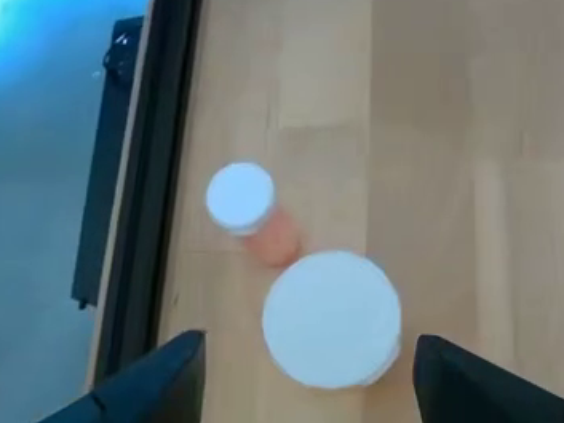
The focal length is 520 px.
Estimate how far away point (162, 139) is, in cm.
26.5
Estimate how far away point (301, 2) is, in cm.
28.3
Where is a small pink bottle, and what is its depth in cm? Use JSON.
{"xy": [245, 208], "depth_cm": 18.9}
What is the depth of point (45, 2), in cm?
156.6
